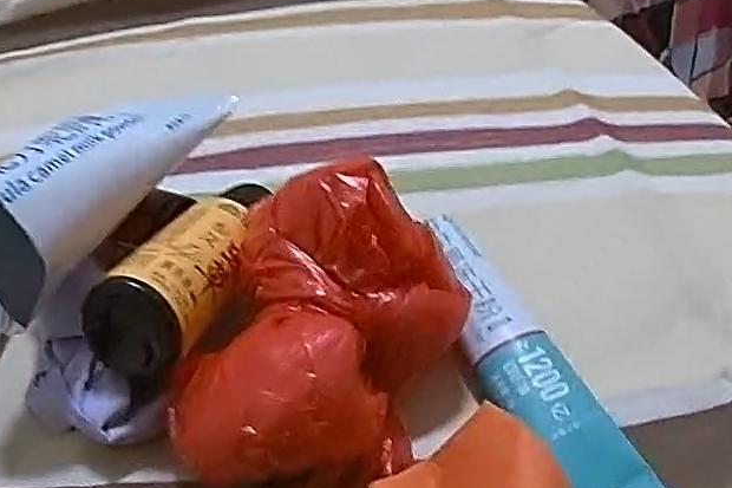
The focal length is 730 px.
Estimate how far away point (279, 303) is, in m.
0.147
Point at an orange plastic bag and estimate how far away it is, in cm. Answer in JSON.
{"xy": [352, 287], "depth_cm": 14.6}
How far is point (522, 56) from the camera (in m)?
0.273
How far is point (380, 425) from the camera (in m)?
0.141
